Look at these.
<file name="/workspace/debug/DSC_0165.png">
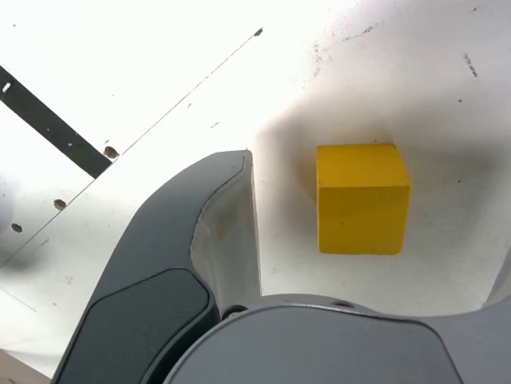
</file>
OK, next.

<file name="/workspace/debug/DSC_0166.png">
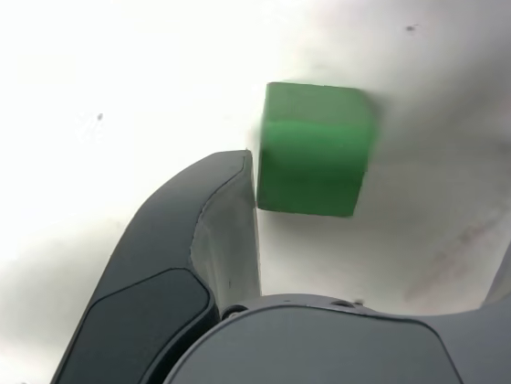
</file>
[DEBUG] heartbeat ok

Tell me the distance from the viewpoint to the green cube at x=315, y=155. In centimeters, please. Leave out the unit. 12
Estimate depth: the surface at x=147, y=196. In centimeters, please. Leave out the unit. 20
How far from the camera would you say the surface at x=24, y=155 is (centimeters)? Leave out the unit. 19
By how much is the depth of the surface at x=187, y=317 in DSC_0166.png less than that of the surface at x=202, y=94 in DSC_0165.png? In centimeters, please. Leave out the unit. 12
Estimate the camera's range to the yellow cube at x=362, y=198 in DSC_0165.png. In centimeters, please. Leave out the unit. 16
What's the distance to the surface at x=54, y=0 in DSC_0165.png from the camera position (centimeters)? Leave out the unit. 16
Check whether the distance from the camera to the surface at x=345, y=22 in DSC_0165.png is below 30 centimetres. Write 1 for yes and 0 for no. 1
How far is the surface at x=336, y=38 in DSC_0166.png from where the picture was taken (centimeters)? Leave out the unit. 14
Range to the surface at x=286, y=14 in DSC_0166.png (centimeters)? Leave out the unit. 14
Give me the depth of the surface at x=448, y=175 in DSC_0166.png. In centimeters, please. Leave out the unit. 18
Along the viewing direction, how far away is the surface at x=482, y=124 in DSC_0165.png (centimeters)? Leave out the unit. 17
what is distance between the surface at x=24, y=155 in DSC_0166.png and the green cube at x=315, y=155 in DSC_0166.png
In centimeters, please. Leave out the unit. 16
